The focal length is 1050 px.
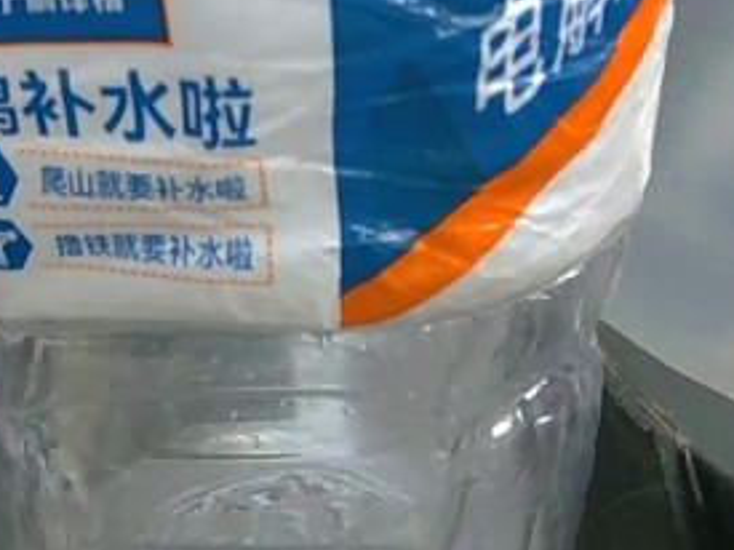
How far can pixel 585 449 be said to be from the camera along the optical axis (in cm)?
10.8

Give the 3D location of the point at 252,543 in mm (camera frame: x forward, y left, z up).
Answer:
(94, 10, -24)

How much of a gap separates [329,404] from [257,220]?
0.86 inches

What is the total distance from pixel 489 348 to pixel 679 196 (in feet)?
1.987

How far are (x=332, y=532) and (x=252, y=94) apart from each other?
0.149ft

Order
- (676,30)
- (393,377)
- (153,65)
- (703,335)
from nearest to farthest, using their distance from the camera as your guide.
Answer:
1. (153,65)
2. (393,377)
3. (703,335)
4. (676,30)

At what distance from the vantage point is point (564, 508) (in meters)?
0.109

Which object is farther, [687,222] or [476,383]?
[687,222]

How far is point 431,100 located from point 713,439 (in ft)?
0.144

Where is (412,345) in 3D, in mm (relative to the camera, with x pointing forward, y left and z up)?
(84, -3, -5)

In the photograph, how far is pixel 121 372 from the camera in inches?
3.29

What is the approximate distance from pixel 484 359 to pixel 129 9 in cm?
4.3

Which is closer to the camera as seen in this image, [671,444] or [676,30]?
[671,444]

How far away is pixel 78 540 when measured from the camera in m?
0.095

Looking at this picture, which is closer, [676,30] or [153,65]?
[153,65]

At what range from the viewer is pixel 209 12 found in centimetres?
6.2

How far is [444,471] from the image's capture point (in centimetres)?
9.4

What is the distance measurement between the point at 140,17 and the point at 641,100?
0.037m

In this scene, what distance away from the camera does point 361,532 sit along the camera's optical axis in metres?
0.095

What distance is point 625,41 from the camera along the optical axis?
71mm

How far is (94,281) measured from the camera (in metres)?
0.074

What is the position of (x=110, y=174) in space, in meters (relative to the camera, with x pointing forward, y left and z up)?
(0.068, 0.017, 0.007)

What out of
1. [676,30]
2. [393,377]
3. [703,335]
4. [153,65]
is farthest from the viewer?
[676,30]
